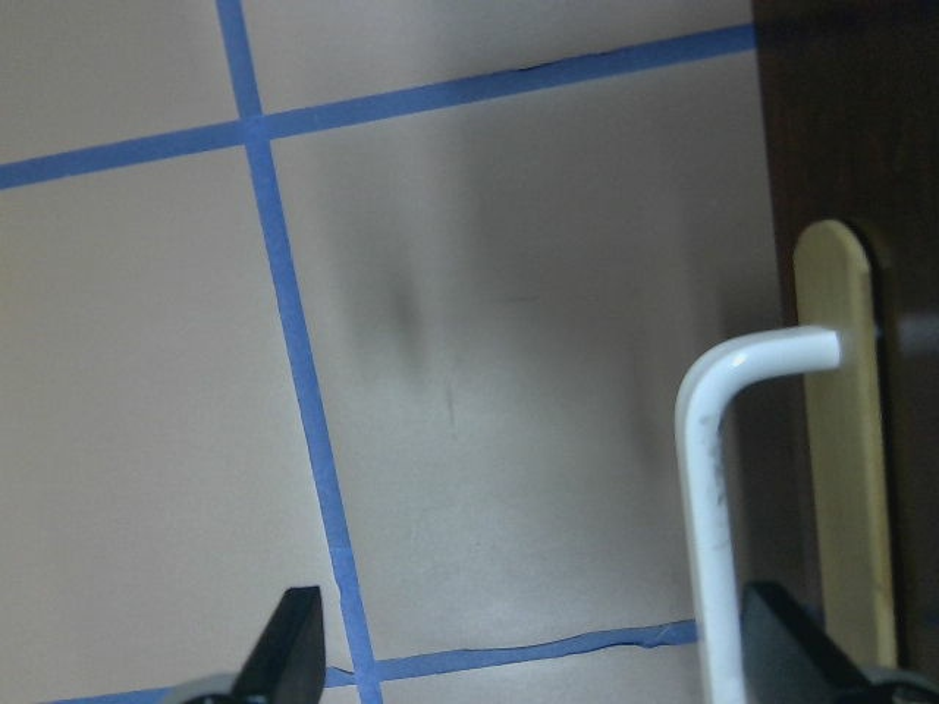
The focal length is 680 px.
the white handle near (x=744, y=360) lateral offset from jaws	right 1.6 inches
